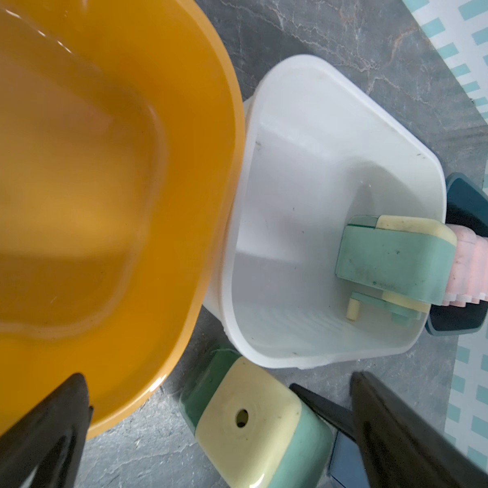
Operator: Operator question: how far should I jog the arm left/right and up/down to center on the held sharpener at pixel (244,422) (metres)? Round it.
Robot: Move 0.02m to the right and 0.08m down to align with the held sharpener at pixel (244,422).
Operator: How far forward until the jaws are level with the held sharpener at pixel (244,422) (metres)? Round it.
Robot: Roughly 0.04m ahead of the tips.
